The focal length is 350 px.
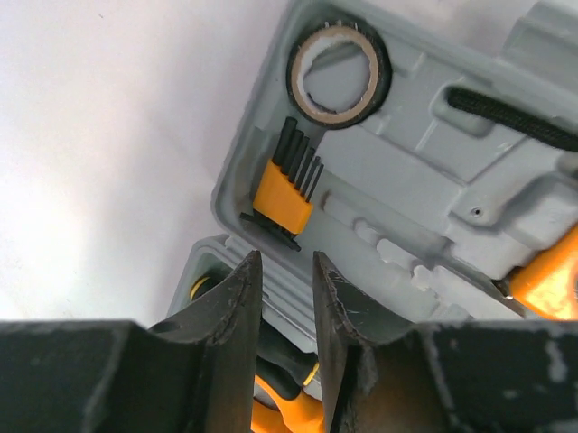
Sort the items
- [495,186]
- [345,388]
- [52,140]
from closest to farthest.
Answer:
[345,388], [495,186], [52,140]

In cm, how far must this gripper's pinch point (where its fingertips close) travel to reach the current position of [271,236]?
4.0

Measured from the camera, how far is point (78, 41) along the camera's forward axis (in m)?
0.223

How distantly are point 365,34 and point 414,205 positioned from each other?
0.071 metres

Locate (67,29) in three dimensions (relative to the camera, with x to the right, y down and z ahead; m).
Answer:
(-0.145, -0.121, 0.224)

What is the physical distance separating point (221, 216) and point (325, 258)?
72mm

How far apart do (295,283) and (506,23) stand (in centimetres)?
14.1

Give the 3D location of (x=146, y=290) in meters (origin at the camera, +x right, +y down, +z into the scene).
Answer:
(-0.108, 0.055, 0.260)

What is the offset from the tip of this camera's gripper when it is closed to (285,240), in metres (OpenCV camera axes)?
(-0.001, -0.006, 0.035)

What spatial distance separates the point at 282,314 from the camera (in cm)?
19.0

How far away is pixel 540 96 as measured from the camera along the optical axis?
11.6 centimetres

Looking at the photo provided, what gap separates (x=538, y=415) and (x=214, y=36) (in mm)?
199

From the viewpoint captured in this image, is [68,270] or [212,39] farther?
[68,270]

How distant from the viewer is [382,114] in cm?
14.7

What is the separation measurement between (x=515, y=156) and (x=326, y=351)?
10.6 centimetres

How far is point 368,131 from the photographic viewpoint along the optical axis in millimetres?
148

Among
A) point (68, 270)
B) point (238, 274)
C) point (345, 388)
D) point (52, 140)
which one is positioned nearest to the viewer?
point (345, 388)

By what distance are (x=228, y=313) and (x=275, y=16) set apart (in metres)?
0.145

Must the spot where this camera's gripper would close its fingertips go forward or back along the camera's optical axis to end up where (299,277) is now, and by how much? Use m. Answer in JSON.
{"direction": "forward", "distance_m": 0.026}

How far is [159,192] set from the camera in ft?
0.749

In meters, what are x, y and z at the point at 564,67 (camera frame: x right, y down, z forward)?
(0.082, -0.045, 0.105)

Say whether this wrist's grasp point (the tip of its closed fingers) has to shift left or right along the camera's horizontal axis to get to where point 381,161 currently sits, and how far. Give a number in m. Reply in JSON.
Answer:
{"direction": "right", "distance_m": 0.040}

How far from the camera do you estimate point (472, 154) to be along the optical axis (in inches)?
5.50

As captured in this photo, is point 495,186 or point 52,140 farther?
point 52,140

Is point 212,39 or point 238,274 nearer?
point 238,274

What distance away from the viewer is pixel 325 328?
9.1 centimetres

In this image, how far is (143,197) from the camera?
0.771 feet
